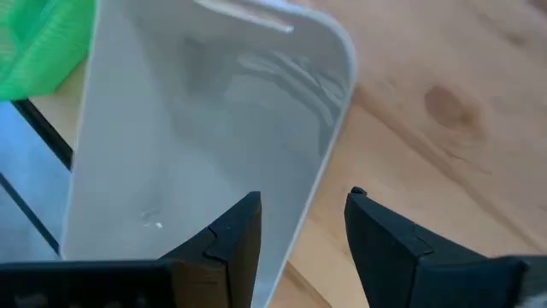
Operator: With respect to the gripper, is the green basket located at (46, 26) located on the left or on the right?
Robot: Pretty sure it's left.
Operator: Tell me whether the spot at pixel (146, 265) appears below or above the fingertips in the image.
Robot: In the image, the spot at pixel (146, 265) is below the fingertips.
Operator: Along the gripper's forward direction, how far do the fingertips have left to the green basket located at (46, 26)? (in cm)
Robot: Close to 12.5 centimeters.
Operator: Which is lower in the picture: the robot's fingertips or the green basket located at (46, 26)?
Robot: The robot's fingertips are lower in the picture.
